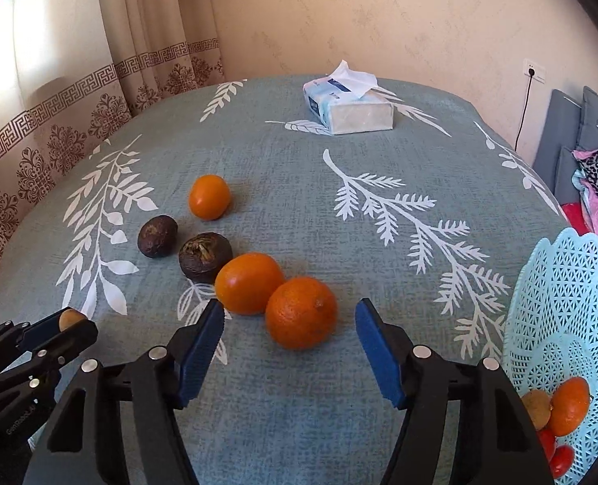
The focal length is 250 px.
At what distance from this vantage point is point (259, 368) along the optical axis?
0.423 ft

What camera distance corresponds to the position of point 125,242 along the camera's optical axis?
0.667ft

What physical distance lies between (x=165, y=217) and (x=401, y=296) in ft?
0.63

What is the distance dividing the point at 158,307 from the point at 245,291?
0.08 metres

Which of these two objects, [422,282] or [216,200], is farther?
[216,200]

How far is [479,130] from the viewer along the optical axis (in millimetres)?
311

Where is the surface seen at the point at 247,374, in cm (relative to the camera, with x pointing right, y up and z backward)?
(-2.8, -7.5, -12.7)

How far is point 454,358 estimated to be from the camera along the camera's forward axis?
0.390ft

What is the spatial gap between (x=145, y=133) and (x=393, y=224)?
463 millimetres

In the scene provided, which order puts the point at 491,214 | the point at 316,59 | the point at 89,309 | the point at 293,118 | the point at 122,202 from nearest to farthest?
the point at 89,309
the point at 491,214
the point at 122,202
the point at 293,118
the point at 316,59

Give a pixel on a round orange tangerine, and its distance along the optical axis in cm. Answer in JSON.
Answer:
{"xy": [301, 313], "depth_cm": 11.7}

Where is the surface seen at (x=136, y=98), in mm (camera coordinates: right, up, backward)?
(-432, 388, -487)

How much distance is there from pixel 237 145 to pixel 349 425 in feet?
1.02

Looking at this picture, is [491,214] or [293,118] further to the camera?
[293,118]

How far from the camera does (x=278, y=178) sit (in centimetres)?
24.4

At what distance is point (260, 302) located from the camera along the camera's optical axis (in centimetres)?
13.8

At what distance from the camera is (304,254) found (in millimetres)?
181

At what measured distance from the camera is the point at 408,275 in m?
0.16

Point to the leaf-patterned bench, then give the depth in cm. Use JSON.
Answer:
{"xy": [290, 168], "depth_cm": 25.2}
